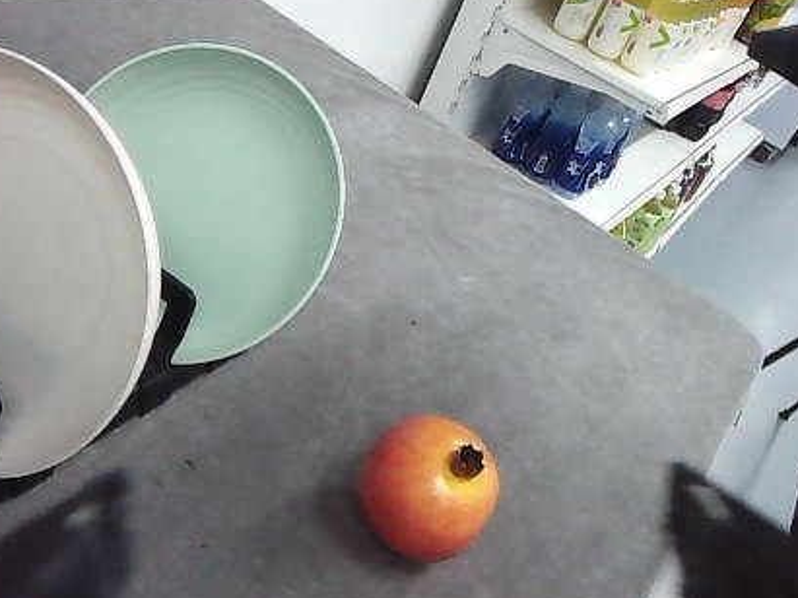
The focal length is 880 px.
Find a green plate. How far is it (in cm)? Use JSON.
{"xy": [230, 142], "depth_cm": 56.9}
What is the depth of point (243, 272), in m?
0.550
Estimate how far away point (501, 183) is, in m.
0.988
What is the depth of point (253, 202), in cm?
56.1
